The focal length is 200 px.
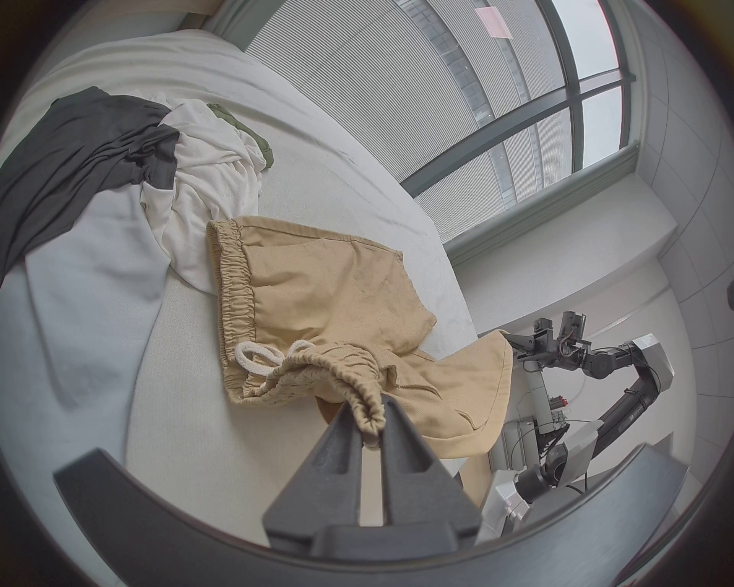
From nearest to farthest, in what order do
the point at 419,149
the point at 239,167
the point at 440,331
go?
the point at 239,167
the point at 440,331
the point at 419,149

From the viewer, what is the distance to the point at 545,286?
1435mm

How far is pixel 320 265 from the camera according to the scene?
0.890ft

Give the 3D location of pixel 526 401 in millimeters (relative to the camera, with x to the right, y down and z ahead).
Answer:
(1877, 1250, 1721)

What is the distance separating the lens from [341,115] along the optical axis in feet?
2.858

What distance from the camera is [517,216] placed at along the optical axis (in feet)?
4.699

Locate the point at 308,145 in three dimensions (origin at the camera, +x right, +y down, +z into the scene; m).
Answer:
(-0.150, -0.390, 0.429)

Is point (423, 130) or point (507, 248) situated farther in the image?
point (507, 248)

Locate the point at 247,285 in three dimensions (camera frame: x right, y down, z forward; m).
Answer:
(-0.110, -0.008, 0.167)

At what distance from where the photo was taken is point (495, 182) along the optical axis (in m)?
1.260

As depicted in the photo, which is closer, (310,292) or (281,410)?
(281,410)

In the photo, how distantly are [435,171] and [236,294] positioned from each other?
4.859ft

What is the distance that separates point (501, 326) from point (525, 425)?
112.5 cm

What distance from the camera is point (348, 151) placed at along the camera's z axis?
2.196 ft

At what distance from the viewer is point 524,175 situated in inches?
46.53

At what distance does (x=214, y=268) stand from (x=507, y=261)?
2223 mm

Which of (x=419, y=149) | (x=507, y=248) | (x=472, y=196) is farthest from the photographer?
(x=507, y=248)

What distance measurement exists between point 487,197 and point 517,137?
1.768 feet

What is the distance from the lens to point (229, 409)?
0.133 m

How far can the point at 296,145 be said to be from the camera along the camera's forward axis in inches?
15.14

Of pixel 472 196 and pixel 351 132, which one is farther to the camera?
pixel 472 196

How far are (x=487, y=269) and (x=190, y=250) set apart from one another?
2.210 m

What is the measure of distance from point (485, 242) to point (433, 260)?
1231mm
